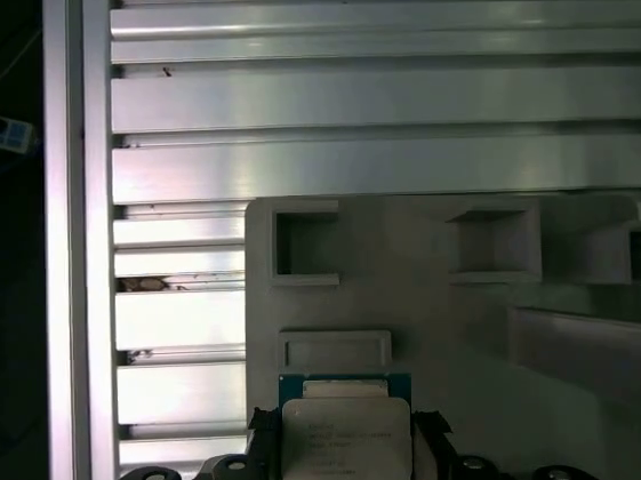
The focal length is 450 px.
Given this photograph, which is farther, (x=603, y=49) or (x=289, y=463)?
(x=603, y=49)

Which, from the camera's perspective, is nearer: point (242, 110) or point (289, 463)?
point (289, 463)

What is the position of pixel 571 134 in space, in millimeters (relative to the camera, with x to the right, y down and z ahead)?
(144, -61, 260)

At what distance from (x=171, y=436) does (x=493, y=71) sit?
27.1cm

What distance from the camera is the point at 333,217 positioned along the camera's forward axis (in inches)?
9.10

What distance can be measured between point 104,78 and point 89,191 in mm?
64

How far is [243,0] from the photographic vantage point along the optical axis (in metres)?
0.26

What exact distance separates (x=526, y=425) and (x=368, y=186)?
0.15 meters

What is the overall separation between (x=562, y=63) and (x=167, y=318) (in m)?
0.27

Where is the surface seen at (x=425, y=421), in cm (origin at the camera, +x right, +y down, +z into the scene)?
(3.3, 5.6, 13.8)

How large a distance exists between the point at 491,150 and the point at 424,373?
12.9 cm

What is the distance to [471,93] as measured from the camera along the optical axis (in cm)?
25.8

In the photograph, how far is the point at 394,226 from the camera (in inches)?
9.64

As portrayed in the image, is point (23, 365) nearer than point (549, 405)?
No

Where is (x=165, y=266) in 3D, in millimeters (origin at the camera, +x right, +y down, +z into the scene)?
(-85, 15, 247)

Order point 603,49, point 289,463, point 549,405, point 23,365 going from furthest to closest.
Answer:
point 23,365, point 603,49, point 549,405, point 289,463

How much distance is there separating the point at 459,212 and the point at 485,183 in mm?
42

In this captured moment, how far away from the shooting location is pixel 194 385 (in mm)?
241

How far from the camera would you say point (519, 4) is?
10.37 inches

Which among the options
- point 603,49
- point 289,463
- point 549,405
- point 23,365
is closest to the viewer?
point 289,463

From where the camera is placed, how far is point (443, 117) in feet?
0.84

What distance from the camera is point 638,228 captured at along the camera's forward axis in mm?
210

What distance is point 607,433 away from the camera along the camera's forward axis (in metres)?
0.24
